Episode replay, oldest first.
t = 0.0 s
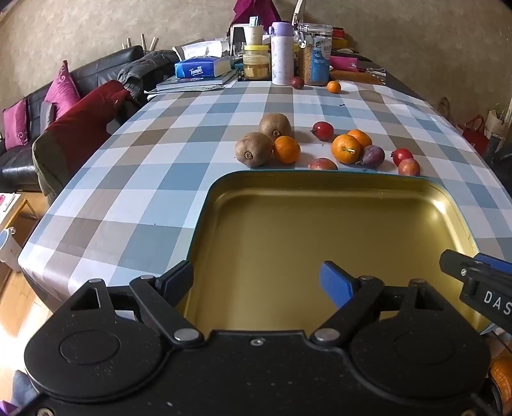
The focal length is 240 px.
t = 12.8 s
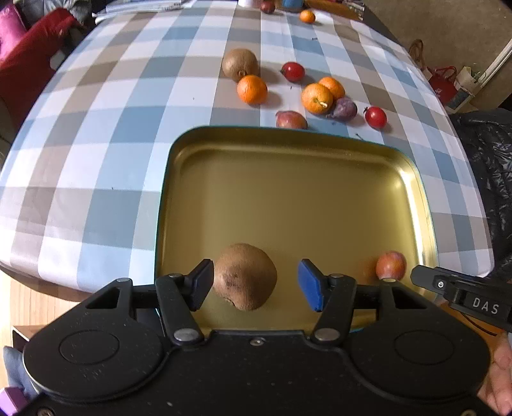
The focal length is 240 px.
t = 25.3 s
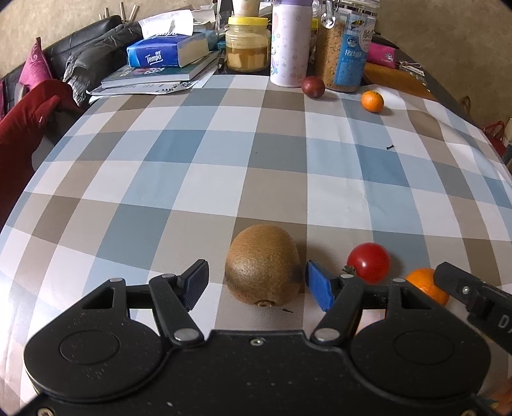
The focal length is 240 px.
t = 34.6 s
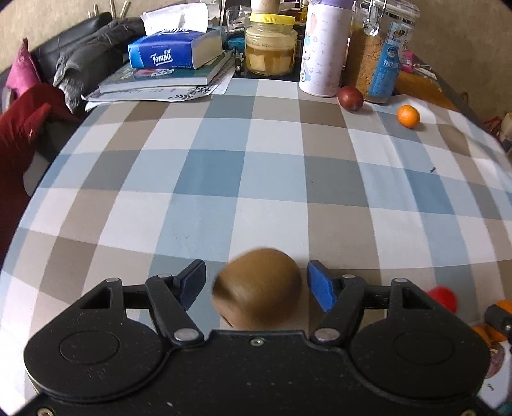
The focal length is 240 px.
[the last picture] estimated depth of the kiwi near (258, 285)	12.1 cm
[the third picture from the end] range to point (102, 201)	22.2 cm
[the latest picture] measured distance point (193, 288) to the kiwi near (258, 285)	3.4 cm
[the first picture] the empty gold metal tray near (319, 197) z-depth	28.4 cm
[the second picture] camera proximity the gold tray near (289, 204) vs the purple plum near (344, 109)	the gold tray
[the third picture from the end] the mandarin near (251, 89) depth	27.1 cm
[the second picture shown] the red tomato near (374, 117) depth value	30.3 cm
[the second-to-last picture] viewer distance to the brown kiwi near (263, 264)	13.9 cm
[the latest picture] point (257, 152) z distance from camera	25.3 cm
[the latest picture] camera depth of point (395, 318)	6.0 cm
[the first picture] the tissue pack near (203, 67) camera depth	63.8 cm
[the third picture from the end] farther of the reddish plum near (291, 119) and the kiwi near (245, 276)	the reddish plum
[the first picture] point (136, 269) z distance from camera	22.5 cm
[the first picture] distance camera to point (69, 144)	40.6 cm
